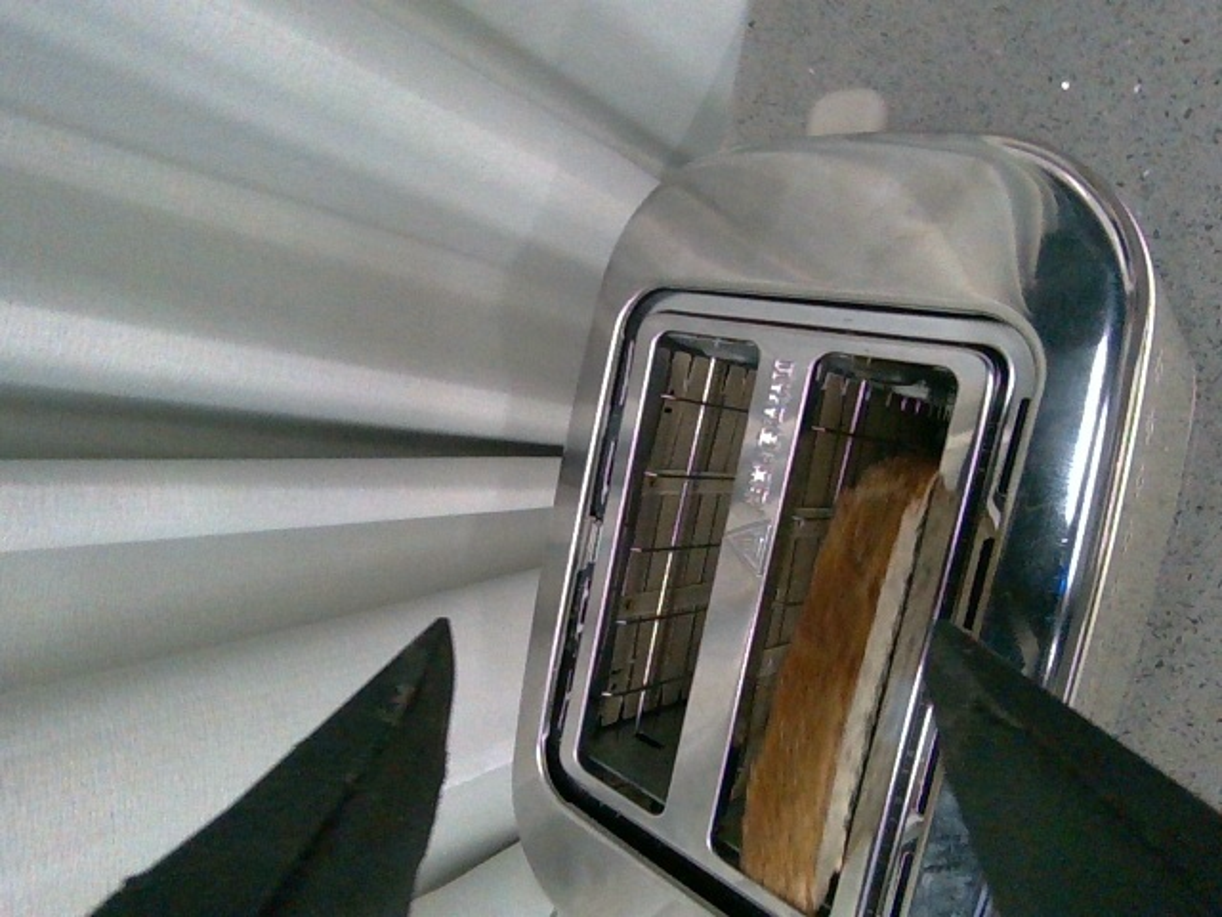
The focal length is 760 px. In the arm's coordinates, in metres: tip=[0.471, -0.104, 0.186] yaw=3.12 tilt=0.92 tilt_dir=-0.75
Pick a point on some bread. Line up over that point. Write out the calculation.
Bread: pixel (808, 765)
Going straight down, the gripper lands at: (943, 585)
Offset right in the image ≈ -0.033 m
Offset up in the image ≈ -0.049 m
Image right, in the arm's axes = (cos(yaw), sin(yaw)) = (cos(3.12), sin(3.12)) = (-1.000, 0.022)
Image up, in the arm's axes = (-sin(yaw), cos(yaw)) = (-0.022, -1.000)
Move = offset right × image right + offset up × image up = -0.033 × (-1.000, 0.022) + (-0.049) × (-0.022, -1.000) = (0.034, 0.048) m
Goal = tip + move = (0.471, -0.104) + (0.034, 0.048) = (0.505, -0.056) m
Distance to move = √(0.034² + 0.048²) = 0.059 m
Lined up before moving (within 0.02 m)? 0.059 ≥ 0.02, so no
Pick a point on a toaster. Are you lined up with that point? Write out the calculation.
Toaster: pixel (825, 306)
Going straight down, the gripper lands at: (943, 585)
Offset right in the image ≈ -0.029 m
Offset up in the image ≈ 0.066 m
Image right, in the arm's axes = (cos(yaw), sin(yaw)) = (cos(3.12), sin(3.12)) = (-1.000, 0.022)
Image up, in the arm's axes = (-sin(yaw), cos(yaw)) = (-0.022, -1.000)
Move = offset right × image right + offset up × image up = -0.029 × (-1.000, 0.022) + 0.066 × (-0.022, -1.000) = (0.028, -0.067) m
Goal = tip + move = (0.471, -0.104) + (0.028, -0.067) = (0.499, -0.171) m
Distance to move = √(0.028² + (-0.067)²) = 0.073 m
Lined up (within 0.02 m)? 0.073 ≥ 0.02, so no
